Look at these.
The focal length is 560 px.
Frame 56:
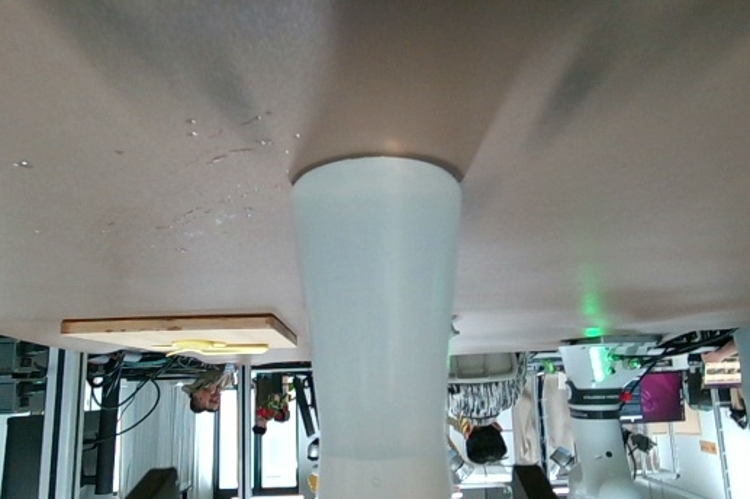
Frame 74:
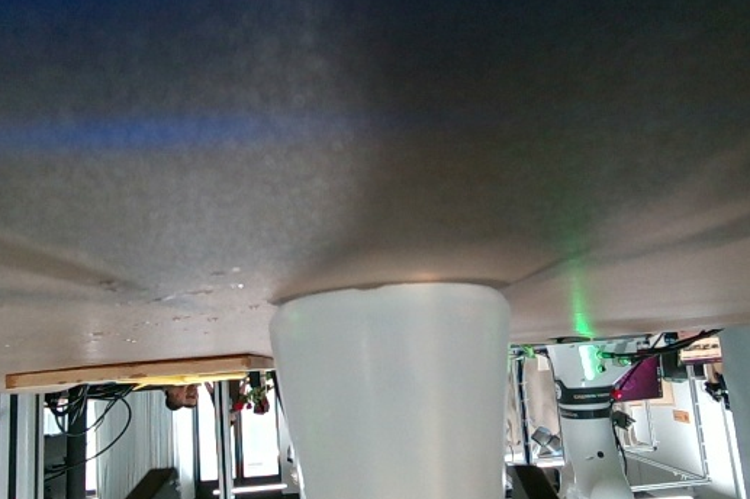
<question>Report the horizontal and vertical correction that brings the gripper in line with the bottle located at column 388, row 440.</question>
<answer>Right 11mm / up 20mm.</answer>
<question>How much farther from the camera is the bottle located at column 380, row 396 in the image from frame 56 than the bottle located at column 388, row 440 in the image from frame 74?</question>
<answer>59mm.</answer>
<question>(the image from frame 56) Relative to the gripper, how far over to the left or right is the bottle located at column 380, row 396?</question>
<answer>Right 10mm.</answer>
